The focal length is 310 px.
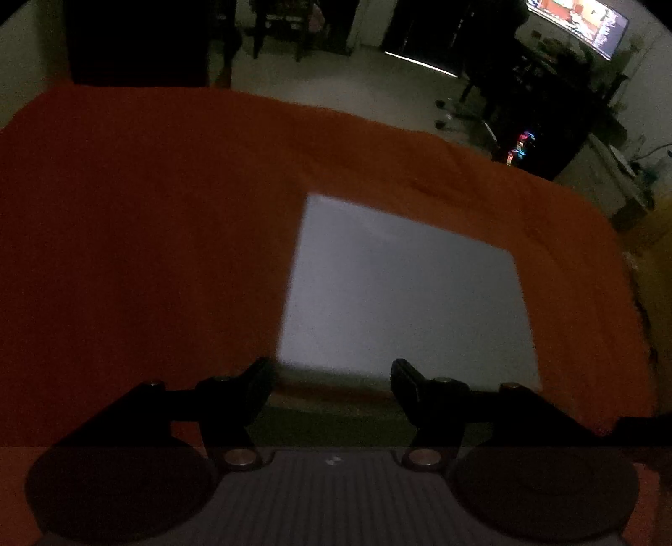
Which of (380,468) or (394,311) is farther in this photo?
(394,311)

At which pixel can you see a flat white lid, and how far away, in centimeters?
(400, 290), 38.7 centimeters

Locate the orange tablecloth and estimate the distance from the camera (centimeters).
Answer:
[147,231], 38.0 centimeters

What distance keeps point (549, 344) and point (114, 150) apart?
0.854 meters

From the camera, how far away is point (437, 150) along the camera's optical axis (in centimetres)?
63.1

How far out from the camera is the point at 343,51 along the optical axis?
2.077m

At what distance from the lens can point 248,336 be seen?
353 mm

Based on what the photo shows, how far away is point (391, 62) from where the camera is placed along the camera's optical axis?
215.5 centimetres

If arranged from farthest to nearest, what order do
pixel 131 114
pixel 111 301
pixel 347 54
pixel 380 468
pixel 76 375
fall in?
pixel 347 54, pixel 131 114, pixel 111 301, pixel 76 375, pixel 380 468

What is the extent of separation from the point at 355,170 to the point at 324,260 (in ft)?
0.817

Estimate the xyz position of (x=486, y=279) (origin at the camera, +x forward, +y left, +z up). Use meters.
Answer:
(0.437, -0.222, 0.023)

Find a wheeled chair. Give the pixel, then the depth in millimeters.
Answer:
[488,52], 1289 millimeters

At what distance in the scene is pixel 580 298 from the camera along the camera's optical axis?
1.755 ft

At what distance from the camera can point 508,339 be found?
39.4 cm

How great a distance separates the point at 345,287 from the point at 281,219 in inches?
6.17

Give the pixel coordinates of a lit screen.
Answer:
[579, 21]

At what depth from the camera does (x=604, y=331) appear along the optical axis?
0.511m

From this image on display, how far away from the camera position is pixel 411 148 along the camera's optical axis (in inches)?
24.14

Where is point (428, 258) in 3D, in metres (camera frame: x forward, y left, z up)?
(0.427, -0.126, 0.052)

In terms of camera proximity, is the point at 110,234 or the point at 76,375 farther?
the point at 110,234

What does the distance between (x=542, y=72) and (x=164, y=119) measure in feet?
5.804

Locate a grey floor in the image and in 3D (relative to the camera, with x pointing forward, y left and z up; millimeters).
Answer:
(357, 84), at (1743, -125, 1388)
